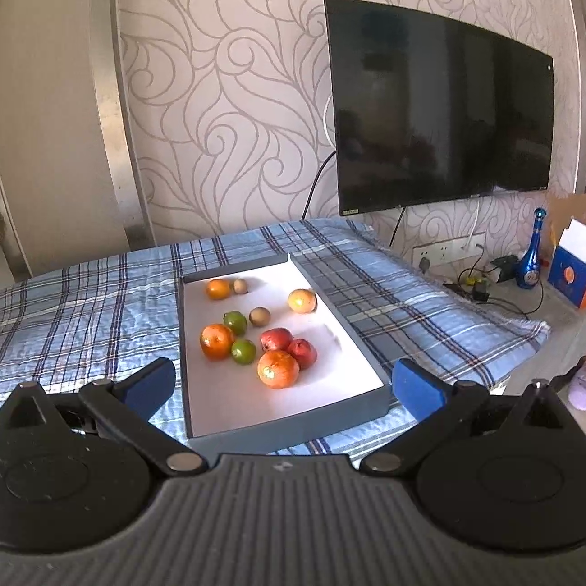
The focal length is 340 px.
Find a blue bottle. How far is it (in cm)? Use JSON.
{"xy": [529, 265], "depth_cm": 101.0}
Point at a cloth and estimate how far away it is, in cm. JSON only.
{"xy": [66, 328], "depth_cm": 46.1}
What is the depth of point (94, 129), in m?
0.579
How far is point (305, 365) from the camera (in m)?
0.339
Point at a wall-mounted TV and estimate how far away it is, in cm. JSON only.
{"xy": [444, 106], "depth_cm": 73.0}
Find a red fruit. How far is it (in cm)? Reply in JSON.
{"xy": [301, 349], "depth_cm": 33.7}
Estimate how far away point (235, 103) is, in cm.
68.8
